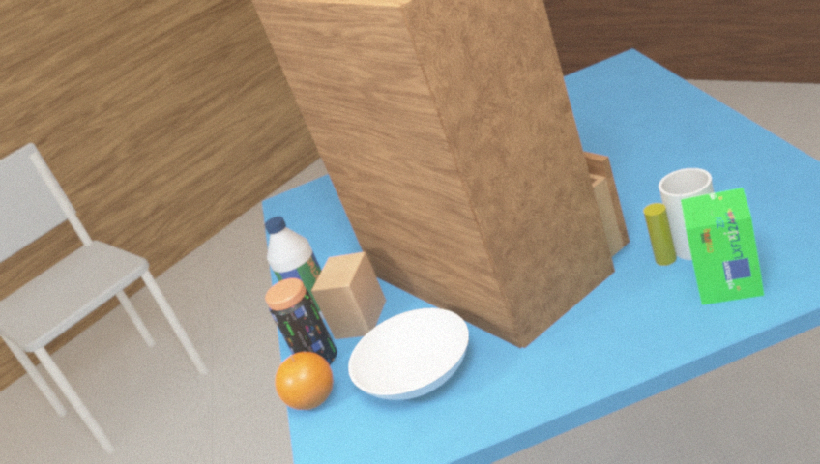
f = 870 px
Which is the more distant of the bowl at (409, 354) and the box at (722, 246)? The bowl
What is the distance between the camera and the cylinder at (659, 234)? (in inches) 45 inches
what's the real distance the bowl at (409, 354) to the jar at (300, 320)
(in inches) 6 inches
The box at (722, 246) to the cylinder at (659, 234), how far? (in inches) 5 inches
Estimate how far point (548, 284) lies from point (338, 20) in the physical scene. (in inches) 17 inches
How far from point (346, 235) is point (687, 225)? (in inches) 27 inches
Please tell me the depth of the jar at (300, 320) as seen from the camera. (in inches) 47 inches
